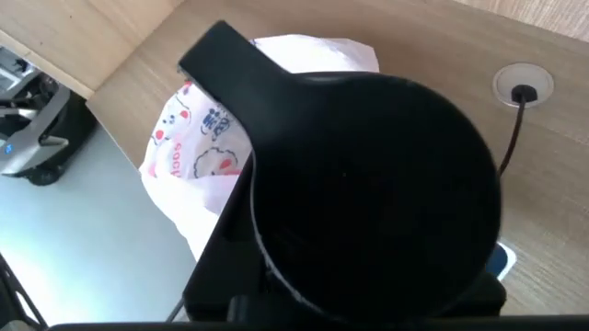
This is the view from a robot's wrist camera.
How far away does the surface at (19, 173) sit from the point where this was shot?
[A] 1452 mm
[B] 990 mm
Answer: A
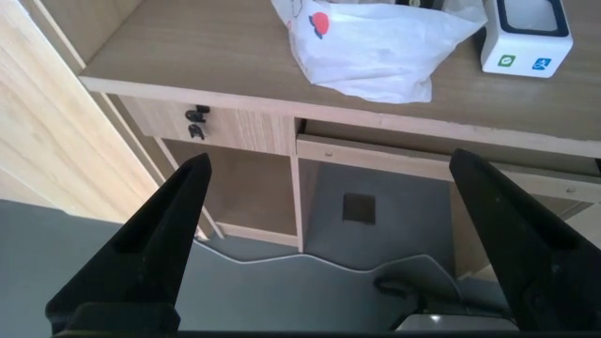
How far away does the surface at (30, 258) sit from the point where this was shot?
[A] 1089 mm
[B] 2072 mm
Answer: A
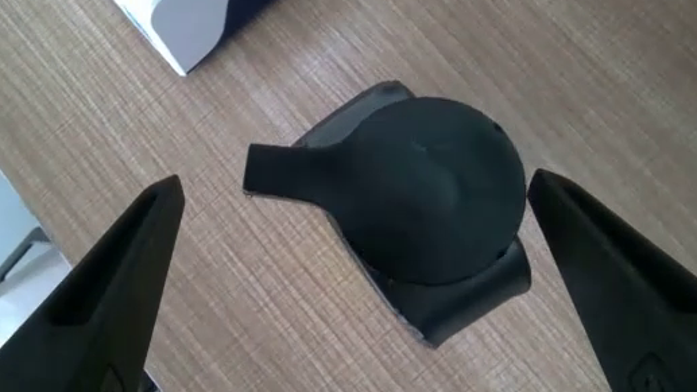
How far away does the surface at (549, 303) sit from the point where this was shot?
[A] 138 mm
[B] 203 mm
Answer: B
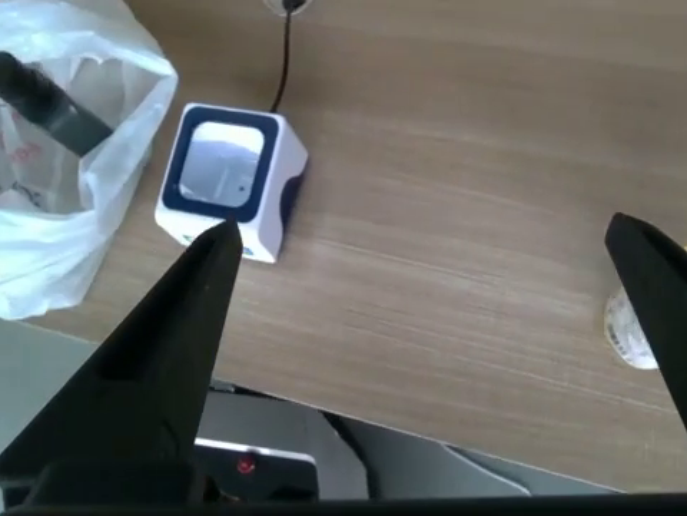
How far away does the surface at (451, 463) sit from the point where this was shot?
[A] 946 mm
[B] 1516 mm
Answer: A
